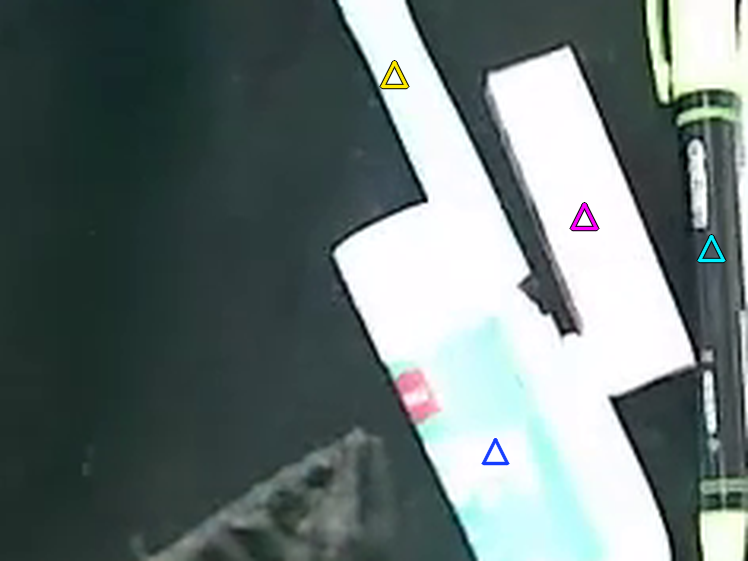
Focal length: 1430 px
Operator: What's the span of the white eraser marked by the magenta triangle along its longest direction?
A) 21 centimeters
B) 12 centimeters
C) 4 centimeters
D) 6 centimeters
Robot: D
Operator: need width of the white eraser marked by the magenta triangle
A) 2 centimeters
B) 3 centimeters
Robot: A
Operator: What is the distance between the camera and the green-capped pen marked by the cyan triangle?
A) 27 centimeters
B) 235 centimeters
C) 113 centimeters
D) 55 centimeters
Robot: A
